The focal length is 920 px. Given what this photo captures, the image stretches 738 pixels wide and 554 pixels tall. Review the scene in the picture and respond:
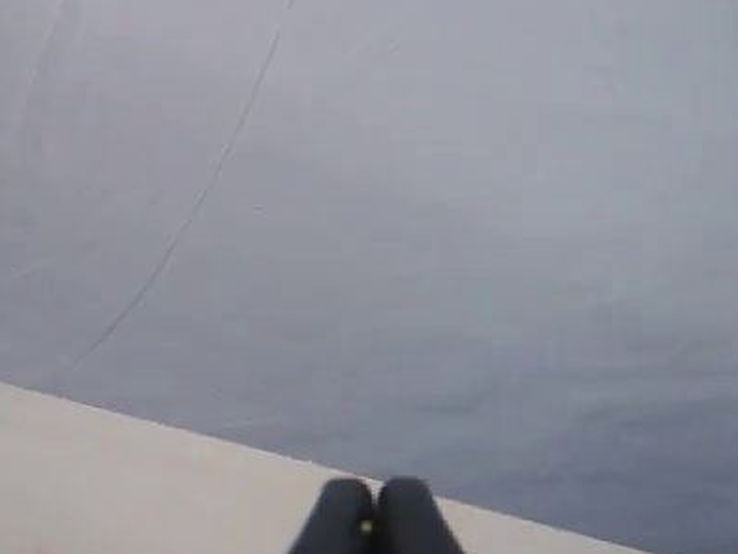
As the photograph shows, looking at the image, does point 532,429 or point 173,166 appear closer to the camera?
point 173,166

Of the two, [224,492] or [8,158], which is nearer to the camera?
[224,492]

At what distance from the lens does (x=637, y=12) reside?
0.796 meters

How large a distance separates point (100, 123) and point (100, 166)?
1.37 inches

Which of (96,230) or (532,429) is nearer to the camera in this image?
(96,230)

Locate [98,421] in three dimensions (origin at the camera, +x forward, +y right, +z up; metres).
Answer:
(0.652, -0.191, -0.102)

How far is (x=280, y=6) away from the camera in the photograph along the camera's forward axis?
753mm

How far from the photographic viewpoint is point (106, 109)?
74.9cm

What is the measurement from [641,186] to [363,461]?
361mm

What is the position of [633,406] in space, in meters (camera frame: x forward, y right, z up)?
(0.901, 0.258, -0.126)

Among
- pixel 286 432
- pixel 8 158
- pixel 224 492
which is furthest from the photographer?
pixel 286 432

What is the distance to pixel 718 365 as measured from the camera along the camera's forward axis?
89.9 cm

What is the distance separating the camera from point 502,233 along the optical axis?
835 millimetres

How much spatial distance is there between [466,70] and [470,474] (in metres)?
0.383

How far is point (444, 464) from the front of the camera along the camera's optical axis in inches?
35.03

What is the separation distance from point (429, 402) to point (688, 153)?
32.7 centimetres

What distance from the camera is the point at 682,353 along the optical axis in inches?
35.11

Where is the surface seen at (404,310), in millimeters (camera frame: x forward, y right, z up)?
(840, 33, -31)

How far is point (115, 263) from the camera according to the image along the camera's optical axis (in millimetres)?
782

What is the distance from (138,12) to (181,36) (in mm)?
37

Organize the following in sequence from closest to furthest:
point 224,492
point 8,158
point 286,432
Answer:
point 224,492, point 8,158, point 286,432

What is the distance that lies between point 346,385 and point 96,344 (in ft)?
0.737

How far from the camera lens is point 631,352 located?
0.885m
